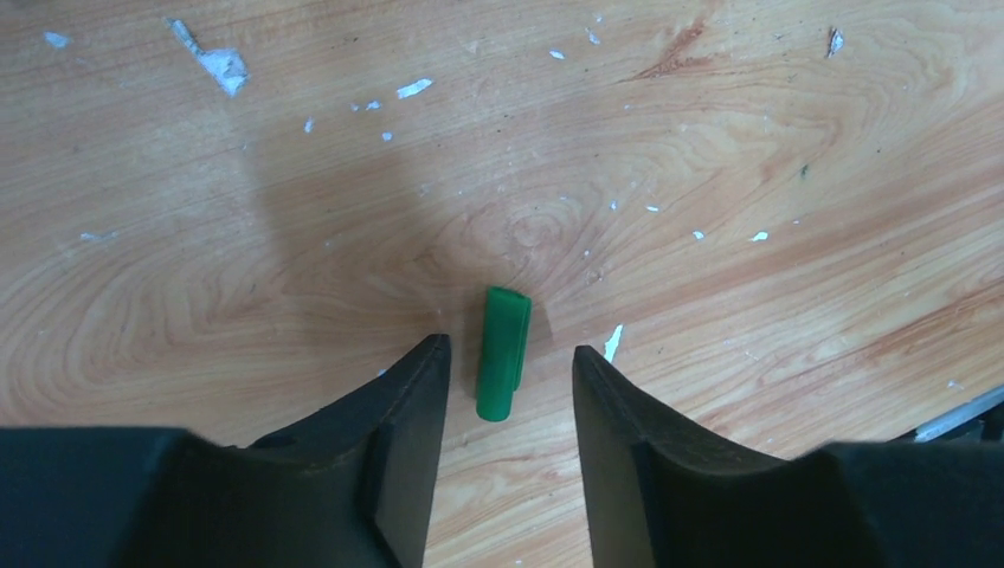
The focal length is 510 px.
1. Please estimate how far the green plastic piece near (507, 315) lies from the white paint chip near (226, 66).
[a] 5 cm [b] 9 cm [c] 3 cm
[b]
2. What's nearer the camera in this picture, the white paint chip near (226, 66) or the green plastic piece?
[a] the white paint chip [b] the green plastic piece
[a]
